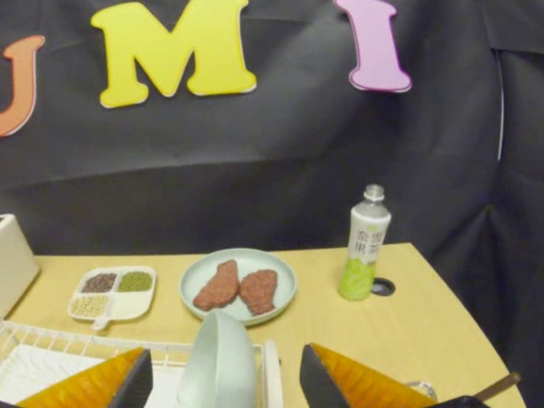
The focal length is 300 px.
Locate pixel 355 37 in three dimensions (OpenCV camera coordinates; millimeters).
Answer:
(216, -462, 601)

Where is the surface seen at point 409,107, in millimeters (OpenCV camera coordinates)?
(358, -288, 685)

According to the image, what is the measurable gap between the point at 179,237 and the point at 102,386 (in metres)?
0.66

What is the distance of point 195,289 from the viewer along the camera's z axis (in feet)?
1.67

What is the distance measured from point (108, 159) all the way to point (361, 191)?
2.021 feet

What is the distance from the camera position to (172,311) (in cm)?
45.7

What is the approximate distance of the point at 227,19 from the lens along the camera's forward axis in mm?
553

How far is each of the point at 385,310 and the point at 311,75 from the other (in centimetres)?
56.6

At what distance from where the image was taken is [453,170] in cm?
76.0

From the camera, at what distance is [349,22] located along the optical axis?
587 mm

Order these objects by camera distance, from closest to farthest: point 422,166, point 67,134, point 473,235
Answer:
1. point 67,134
2. point 422,166
3. point 473,235

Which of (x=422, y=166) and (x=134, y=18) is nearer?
(x=134, y=18)

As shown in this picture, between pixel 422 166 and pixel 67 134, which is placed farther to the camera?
pixel 422 166

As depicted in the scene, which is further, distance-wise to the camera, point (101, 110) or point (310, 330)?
point (101, 110)

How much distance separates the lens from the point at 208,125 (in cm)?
64.0

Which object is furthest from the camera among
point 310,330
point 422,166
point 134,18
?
point 422,166

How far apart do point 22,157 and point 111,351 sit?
1.956 feet

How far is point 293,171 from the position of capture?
0.70 m

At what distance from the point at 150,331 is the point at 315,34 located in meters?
0.77

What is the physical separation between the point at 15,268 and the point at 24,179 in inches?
11.81

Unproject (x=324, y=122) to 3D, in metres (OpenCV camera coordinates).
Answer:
(0.125, -0.215, 0.674)

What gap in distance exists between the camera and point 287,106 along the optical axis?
0.65 meters

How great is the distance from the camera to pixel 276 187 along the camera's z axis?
712 mm
